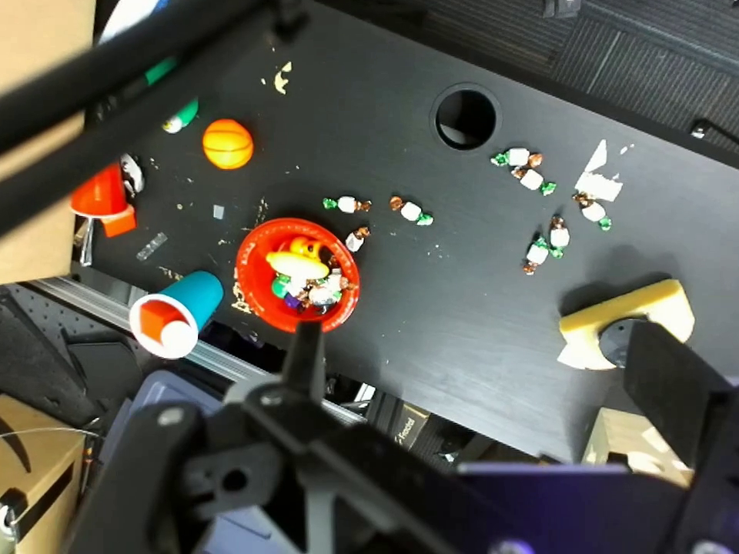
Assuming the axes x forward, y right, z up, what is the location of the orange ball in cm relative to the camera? 72.2, -17.8, 17.2
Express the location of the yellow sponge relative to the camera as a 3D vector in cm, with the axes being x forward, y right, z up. 71.3, 32.1, -3.9
